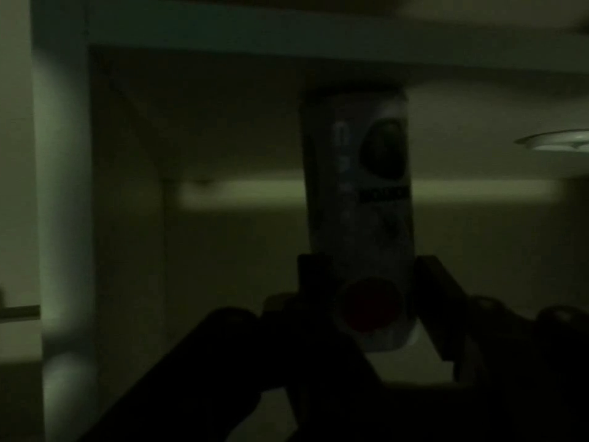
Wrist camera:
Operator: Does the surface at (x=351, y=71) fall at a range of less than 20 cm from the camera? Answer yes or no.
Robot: Yes
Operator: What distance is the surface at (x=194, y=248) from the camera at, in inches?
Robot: 19.2 in
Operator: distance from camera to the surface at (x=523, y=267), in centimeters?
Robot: 58.2 cm
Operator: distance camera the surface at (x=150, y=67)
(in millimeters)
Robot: 130 mm
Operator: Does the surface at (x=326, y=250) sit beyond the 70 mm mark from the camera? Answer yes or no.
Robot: Yes
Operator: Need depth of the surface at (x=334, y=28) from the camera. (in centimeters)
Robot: 12.6 cm
